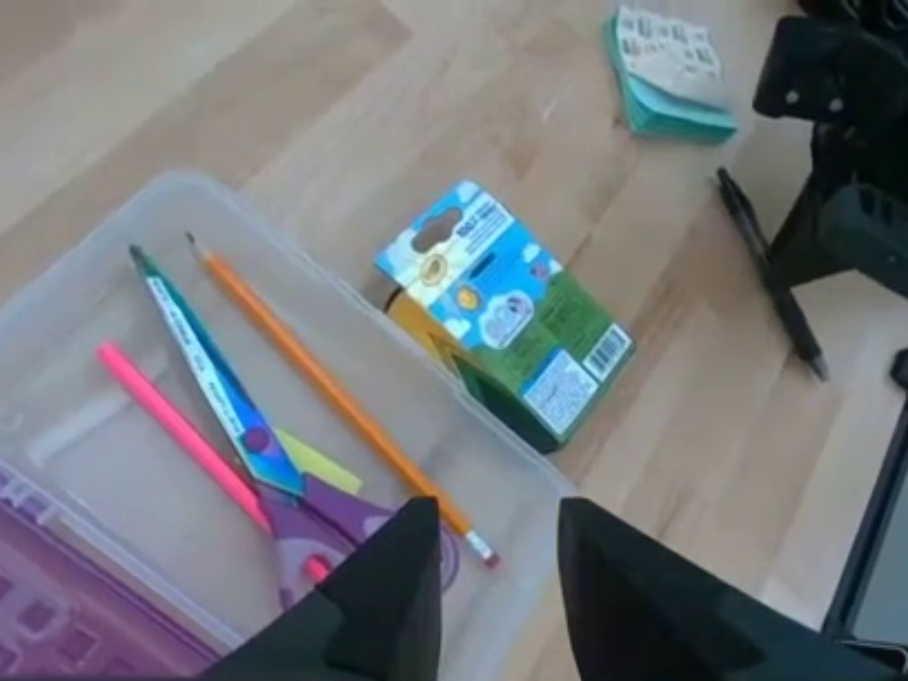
Q1. Gripper shoves the purple-blue scissors sideways, camera view: which way does it go, left or right?
A1. left

Q2. Which way, left or right, is the wrong direction to pan the camera to centre the orange pencil located at (x=221, y=270)?
A2. right

Q3. If my eyes are on the purple-blue scissors and I'm where the camera is, should I glance left or right to spot the pink pencil located at (x=112, y=357)?
A3. left

Q4. Would the orange pencil located at (x=221, y=270) have to move leftward in the picture to reach its centre?
A4. no

Q5. If the pink pencil located at (x=112, y=357) swapped spots with whatever lies at the centre of the frame, would the pink pencil located at (x=112, y=357) head right or left?
A5. right

